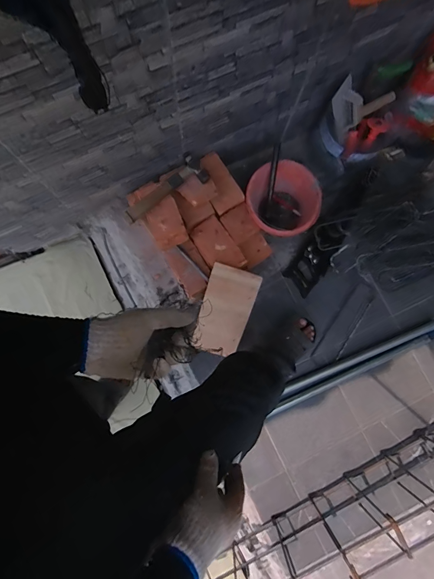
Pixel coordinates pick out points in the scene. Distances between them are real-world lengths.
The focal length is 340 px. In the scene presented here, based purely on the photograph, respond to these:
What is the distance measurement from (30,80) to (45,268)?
88.4 cm

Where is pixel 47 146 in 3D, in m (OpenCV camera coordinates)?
(-0.402, -0.339, 0.812)

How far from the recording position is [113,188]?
1.124 meters

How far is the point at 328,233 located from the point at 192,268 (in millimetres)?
514

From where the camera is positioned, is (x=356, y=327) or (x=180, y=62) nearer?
(x=180, y=62)

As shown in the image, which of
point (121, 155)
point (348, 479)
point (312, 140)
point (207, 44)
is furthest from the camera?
point (312, 140)

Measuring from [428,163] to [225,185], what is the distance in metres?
0.856

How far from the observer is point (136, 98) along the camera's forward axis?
31.51 inches

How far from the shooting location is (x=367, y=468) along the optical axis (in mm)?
1200

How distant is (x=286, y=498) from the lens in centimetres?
119.1

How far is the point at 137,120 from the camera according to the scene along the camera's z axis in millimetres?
874

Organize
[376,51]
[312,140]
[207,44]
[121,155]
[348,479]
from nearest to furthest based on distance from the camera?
[207,44] → [121,155] → [376,51] → [348,479] → [312,140]

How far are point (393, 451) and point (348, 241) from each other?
0.761 metres

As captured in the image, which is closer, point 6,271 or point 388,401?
point 388,401

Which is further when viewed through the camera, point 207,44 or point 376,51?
point 376,51

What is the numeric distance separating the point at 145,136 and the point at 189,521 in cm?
90.3

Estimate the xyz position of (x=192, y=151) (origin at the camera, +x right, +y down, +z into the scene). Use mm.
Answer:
(-79, -455, 1130)

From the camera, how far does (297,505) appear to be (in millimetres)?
1186

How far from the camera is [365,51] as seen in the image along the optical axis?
105.8 cm

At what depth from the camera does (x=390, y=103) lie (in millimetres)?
1209

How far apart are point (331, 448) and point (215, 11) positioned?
1308 mm

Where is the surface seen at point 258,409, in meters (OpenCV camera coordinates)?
(0.084, 0.246, 0.702)

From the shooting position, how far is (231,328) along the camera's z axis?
1.197 meters
